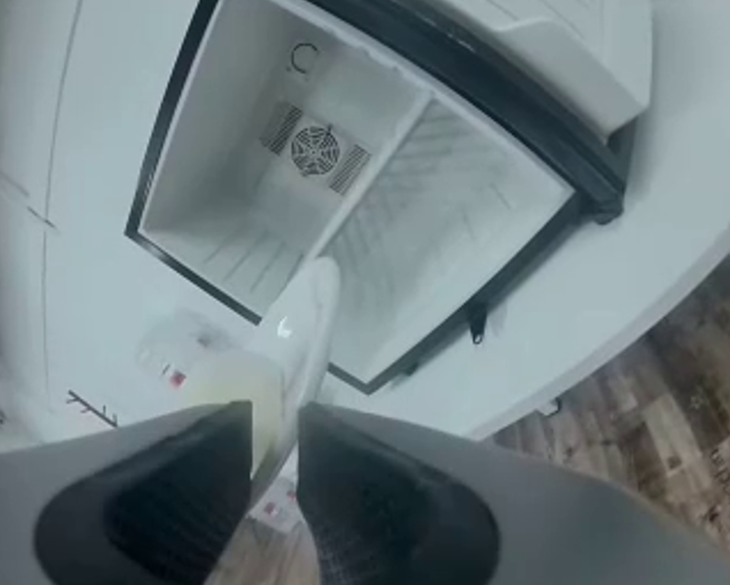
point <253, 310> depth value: 473 mm
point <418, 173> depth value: 544 mm
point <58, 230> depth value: 1243 mm
